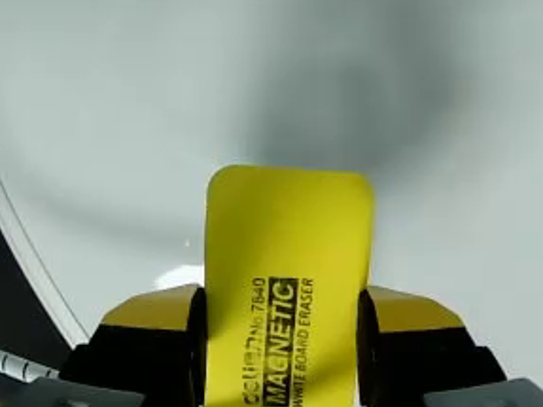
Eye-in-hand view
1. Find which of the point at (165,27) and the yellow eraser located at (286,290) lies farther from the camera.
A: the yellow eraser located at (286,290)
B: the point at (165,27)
B
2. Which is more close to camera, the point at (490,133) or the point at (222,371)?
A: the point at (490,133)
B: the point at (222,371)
B
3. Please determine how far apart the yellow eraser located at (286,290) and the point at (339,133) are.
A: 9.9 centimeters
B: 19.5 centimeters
A
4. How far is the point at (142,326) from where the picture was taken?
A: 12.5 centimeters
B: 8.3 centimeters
B
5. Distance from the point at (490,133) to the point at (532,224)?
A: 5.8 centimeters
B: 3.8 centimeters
A
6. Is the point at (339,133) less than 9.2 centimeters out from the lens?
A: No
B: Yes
A
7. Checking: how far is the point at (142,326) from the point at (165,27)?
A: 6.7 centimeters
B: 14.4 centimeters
B
